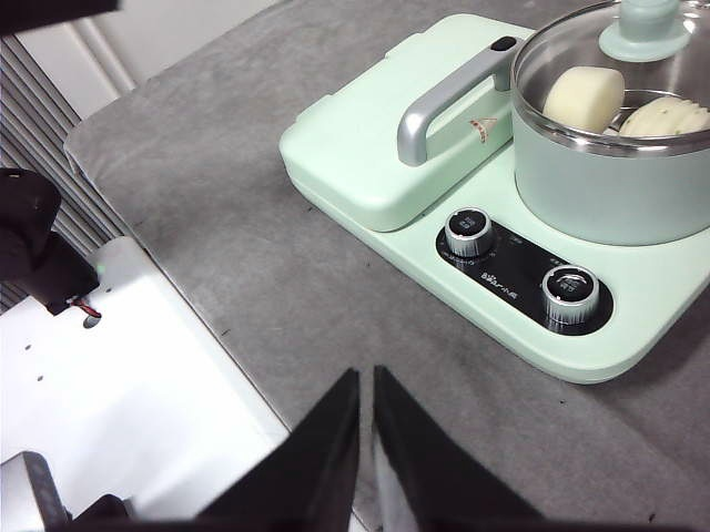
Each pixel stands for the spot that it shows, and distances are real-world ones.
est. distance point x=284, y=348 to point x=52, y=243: 24.7 centimeters
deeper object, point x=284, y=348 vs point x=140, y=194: point x=140, y=194
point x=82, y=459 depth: 40.1 centimeters
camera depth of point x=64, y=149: 73.9 centimeters
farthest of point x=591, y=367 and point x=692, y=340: point x=692, y=340
